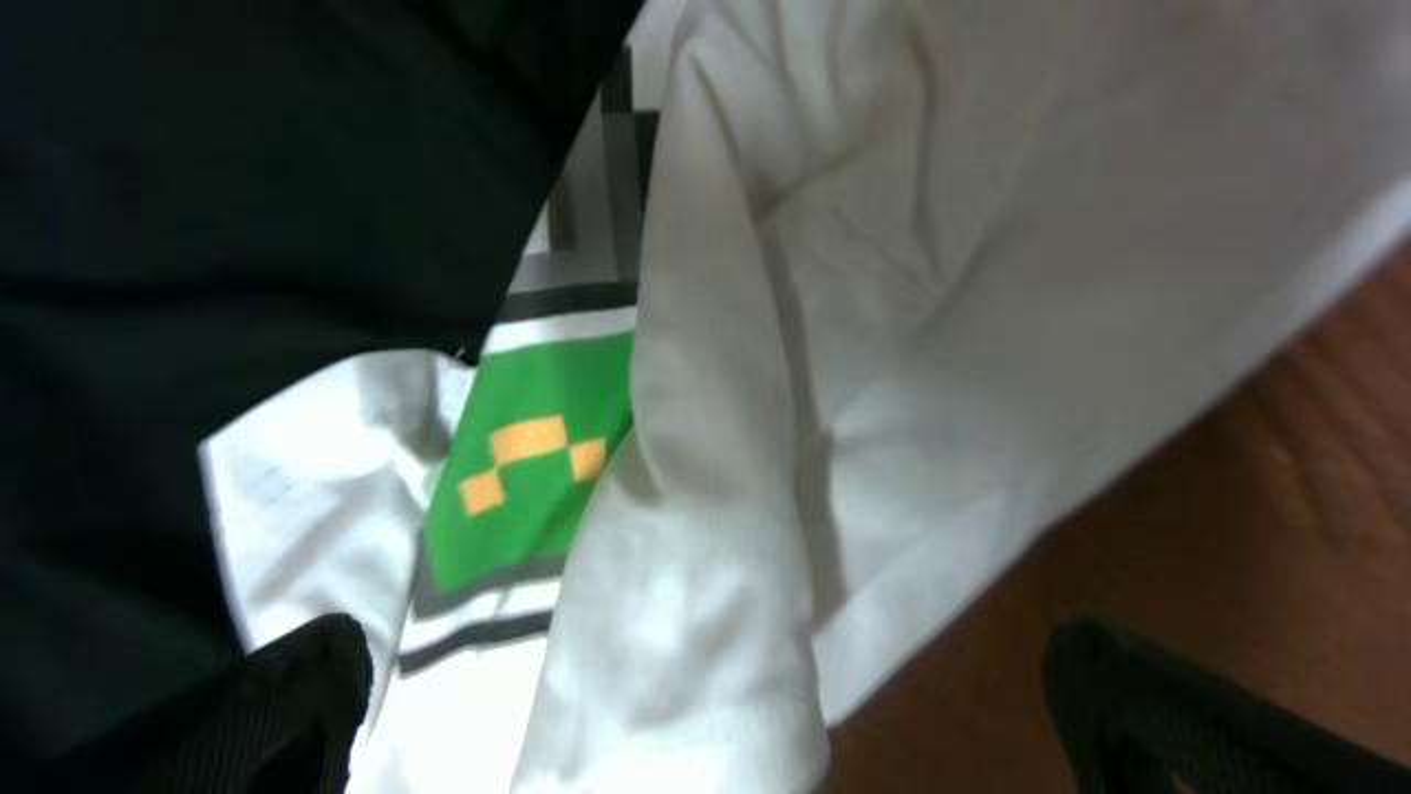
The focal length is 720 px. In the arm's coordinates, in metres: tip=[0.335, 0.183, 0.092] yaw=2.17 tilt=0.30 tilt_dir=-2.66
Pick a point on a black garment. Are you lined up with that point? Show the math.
Black garment: pixel (281, 157)
Spot straight below the gripper: (694, 465)
Offset right in the picture ≈ -0.093 m
Offset up in the picture ≈ 0.076 m
Picture right, in the arm's axes = (cos(yaw), sin(yaw)) = (cos(2.17), sin(2.17)) = (-0.564, 0.826)
Picture up, in the arm's axes = (-sin(yaw), cos(yaw)) = (-0.826, -0.564)
Move = offset right × picture right + offset up × picture up = -0.093 × (-0.564, 0.826) + 0.076 × (-0.826, -0.564) = (-0.010, -0.120) m
Target = tip + move = (0.335, 0.183) + (-0.010, -0.120) = (0.325, 0.063) m
Distance to move = √((-0.010)² + (-0.120)²) = 0.120 m
Lined up (within 0.02 m)? 0.120 ≥ 0.02, so no
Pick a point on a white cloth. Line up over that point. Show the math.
White cloth: pixel (1010, 210)
Spot straight below the gripper: (694, 465)
Offset right in the picture ≈ 0.081 m
Offset up in the picture ≈ 0.067 m
Picture right, in the arm's axes = (cos(yaw), sin(yaw)) = (cos(2.17), sin(2.17)) = (-0.564, 0.826)
Picture up, in the arm's axes = (-sin(yaw), cos(yaw)) = (-0.826, -0.564)
Move = offset right × picture right + offset up × picture up = 0.081 × (-0.564, 0.826) + 0.067 × (-0.826, -0.564) = (-0.101, 0.029) m
Target = tip + move = (0.335, 0.183) + (-0.101, 0.029) = (0.234, 0.212) m
Distance to move = √((-0.101)² + 0.029²) = 0.105 m
Lined up before moving (within 0.02 m)? 0.105 ≥ 0.02, so no
